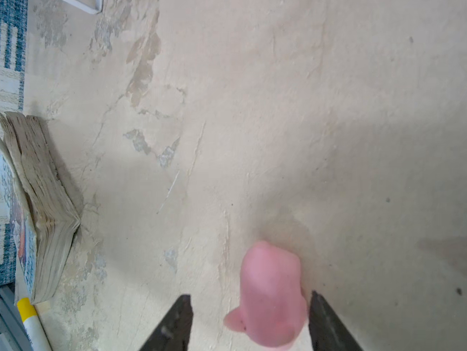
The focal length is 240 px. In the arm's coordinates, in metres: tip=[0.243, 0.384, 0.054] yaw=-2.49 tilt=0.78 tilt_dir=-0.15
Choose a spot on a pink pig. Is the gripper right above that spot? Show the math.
Pink pig: at (269, 297)
Spot straight below the gripper: (267, 298)
Gap right in the image ≈ 0.000 m
Gap up in the image ≈ 0.000 m
Image right, in the arm's axes = (cos(yaw), sin(yaw)) = (cos(-2.49), sin(-2.49)) = (-0.795, -0.606)
Image up, in the arm's axes = (-sin(yaw), cos(yaw)) = (0.606, -0.795)
Move = gap right × image right + gap up × image up = 0.000 × (-0.795, -0.606) + 0.000 × (0.606, -0.795) = (0.000, 0.000) m
Target = tip + move = (0.243, 0.384) + (0.000, 0.000) = (0.243, 0.384) m
Length of the move = √(0.000² + 0.000²) = 0.000 m
Lined up (within 0.02 m)? 0.000 < 0.02, so yes
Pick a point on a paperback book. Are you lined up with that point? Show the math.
Paperback book: at (38, 200)
Spot straight below the gripper: (267, 298)
Gap right in the image ≈ -0.266 m
Gap up in the image ≈ 0.036 m
Image right, in the arm's axes = (cos(yaw), sin(yaw)) = (cos(-2.49), sin(-2.49)) = (-0.795, -0.606)
Image up, in the arm's axes = (-sin(yaw), cos(yaw)) = (0.606, -0.795)
Move = gap right × image right + gap up × image up = -0.266 × (-0.795, -0.606) + 0.036 × (0.606, -0.795) = (0.233, 0.133) m
Target = tip + move = (0.243, 0.384) + (0.233, 0.133) = (0.476, 0.517) m
Length of the move = √(0.233² + 0.133²) = 0.268 m
Lined up (within 0.02 m)? 0.268 ≥ 0.02, so no
